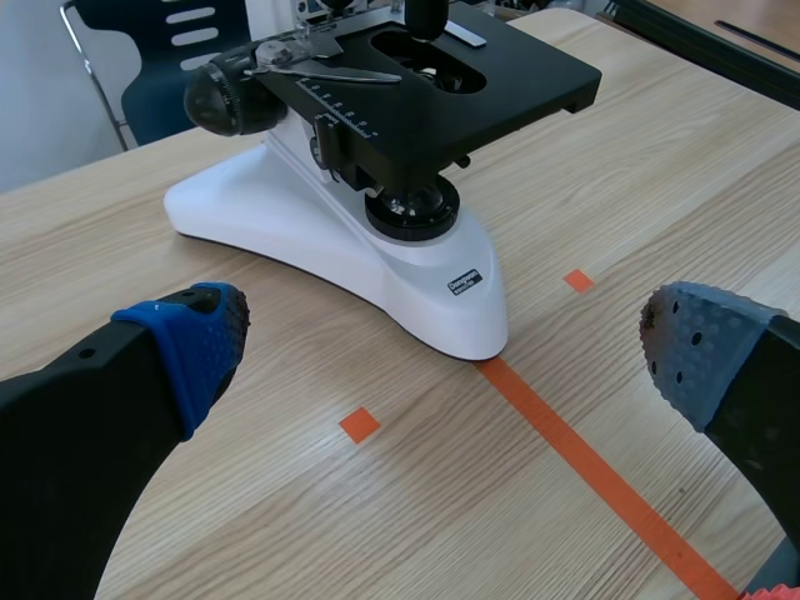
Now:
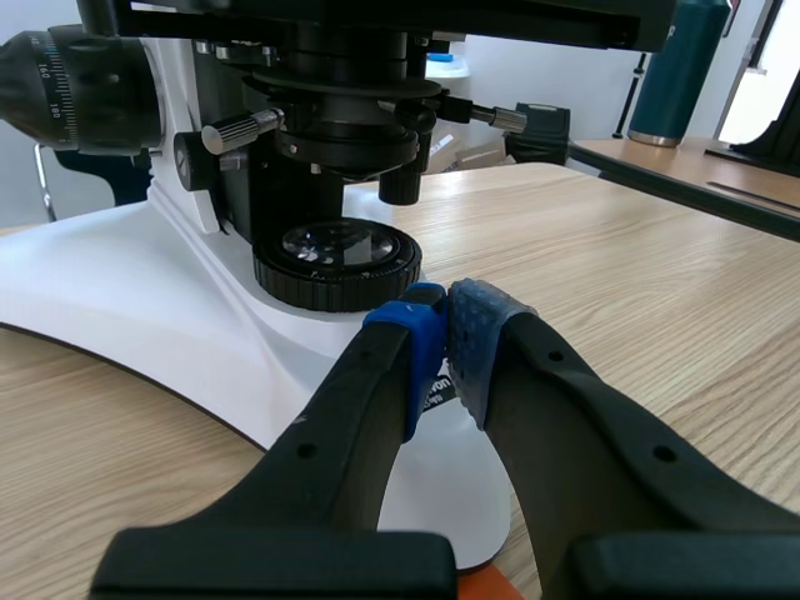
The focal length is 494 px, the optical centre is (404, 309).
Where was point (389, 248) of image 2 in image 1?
[441, 198]
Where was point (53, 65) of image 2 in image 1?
[229, 94]
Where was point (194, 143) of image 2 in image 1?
[325, 144]
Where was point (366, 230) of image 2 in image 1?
[425, 182]
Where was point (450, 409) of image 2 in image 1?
[476, 287]
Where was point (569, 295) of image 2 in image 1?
[560, 176]
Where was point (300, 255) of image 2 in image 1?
[393, 209]
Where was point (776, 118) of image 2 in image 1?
out of view
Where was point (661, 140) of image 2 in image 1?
out of view
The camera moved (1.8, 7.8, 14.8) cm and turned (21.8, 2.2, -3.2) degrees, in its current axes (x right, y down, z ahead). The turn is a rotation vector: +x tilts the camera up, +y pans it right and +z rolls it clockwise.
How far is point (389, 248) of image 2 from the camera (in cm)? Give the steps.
Match in image 1: (441, 198)
Lens distortion: small
Corrected for the turn = (441, 198) rotated by (-21.8, -2.2, 3.2) degrees = (422, 390)
Disparity in y = 390 − 248 = 142 px
Pixels from centre = 390 − 309 = 81 px
Depth = (focal length × move down − pixels from centre × move ahead) ÷ disparity = (494 × 7.8 − 81 × 14.8) ÷ 142 = (3853.2 − 1198.8) ÷ 142 = 2654.4 ÷ 142 = 18.7 cm
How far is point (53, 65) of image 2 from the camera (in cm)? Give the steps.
Match in image 1: (229, 94)
Lens distortion: small
Corrected for the turn = (229, 94) rotated by (-21.8, -2.2, 3.2) degrees = (230, 284)
Disparity in y = 284 − 65 = 219 px
Pixels from centre = 284 − 309 = -25 px
Depth = (focal length × move down − pixels from centre × move ahead) ÷ disparity = (494 × 7.8 − (-25) × 14.8) ÷ 219 = (3853.2 − (-370)) ÷ 219 = 4223.2 ÷ 219 = 19.3 cm
